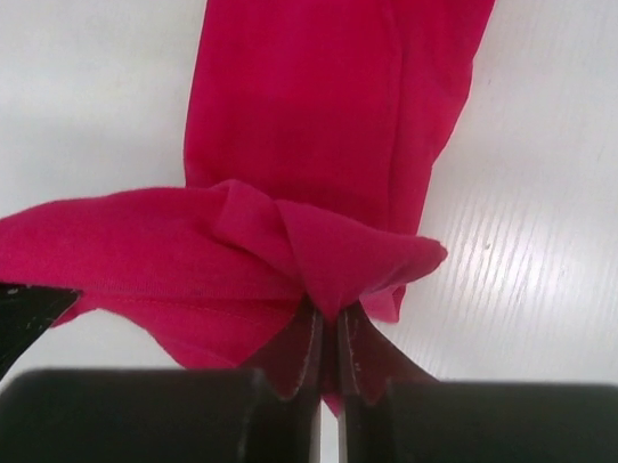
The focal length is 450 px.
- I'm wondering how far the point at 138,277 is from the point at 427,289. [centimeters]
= 20.3
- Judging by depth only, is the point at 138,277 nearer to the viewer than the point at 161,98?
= yes
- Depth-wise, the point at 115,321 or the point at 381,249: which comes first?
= point at 381,249
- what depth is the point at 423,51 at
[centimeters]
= 28.3
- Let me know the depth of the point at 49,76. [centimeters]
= 34.4
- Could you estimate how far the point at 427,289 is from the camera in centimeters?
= 30.0
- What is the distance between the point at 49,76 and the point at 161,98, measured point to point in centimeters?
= 9.1
